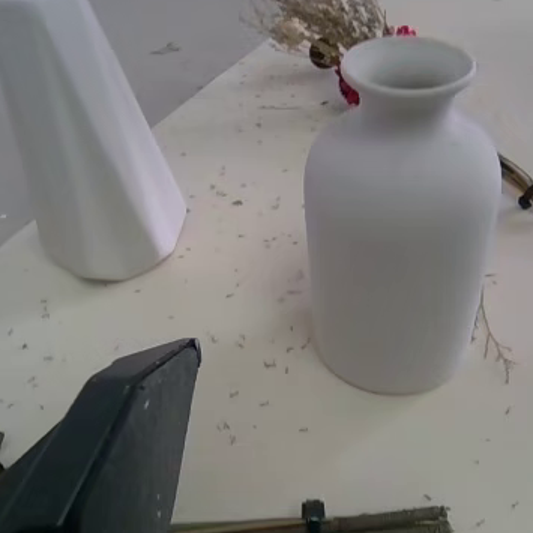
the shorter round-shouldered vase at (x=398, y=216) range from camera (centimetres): 20.3
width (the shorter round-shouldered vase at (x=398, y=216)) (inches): 2.8
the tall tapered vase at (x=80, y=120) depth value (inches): 10.4
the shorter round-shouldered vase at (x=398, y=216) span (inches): 5.6
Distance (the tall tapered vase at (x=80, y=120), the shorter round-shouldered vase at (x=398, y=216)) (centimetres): 15.9
